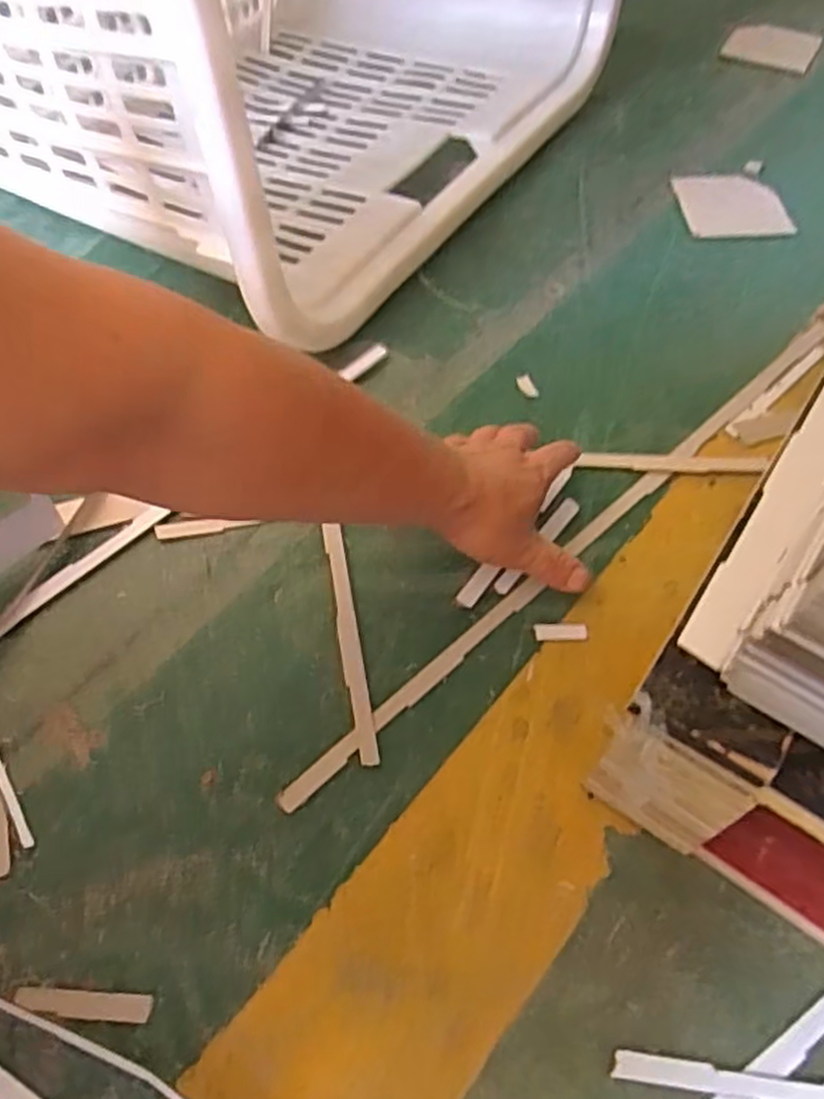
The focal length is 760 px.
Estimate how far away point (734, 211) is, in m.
0.71
